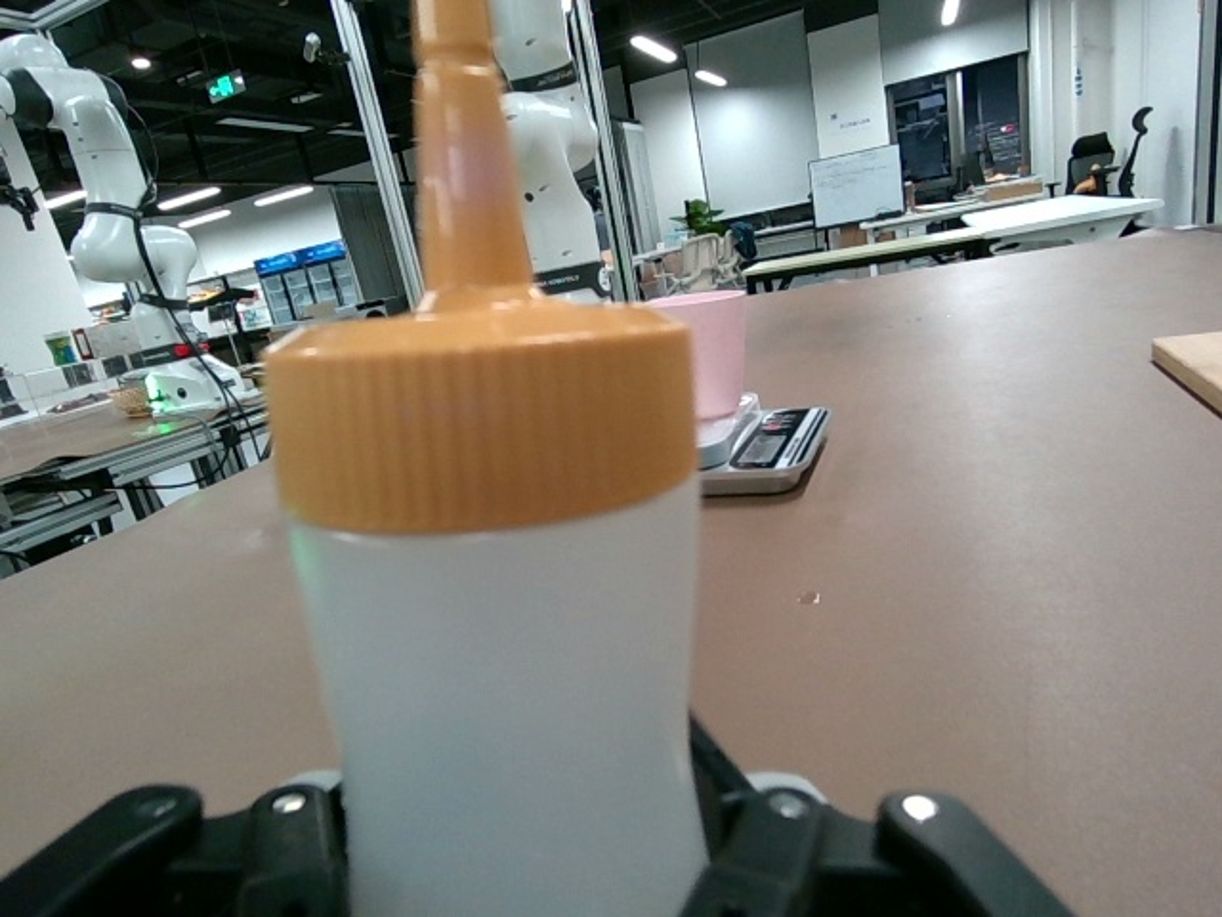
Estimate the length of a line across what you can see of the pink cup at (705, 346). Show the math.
Real size ≈ 8.7 cm
Edges: (695, 293), (719, 415)
Size in pixels = √((719 - 695)² + (415 - 293)²) = 124 px
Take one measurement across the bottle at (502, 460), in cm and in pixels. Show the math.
Real size ≈ 4.6 cm
Edges: (278, 472), (694, 450)
Size in pixels = √((694 - 278)² + (472 - 450)²) = 417 px
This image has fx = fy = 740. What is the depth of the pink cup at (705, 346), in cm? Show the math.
Distance = focal length × real size / size in pixels = 740 × 8.7 / 124 = 51.9 cm
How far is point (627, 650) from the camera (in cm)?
8.4
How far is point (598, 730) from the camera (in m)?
0.084
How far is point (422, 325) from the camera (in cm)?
7.6
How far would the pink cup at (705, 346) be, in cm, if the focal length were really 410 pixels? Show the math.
Distance = focal length × real size / size in pixels = 410 × 8.7 / 124 = 28.8 cm
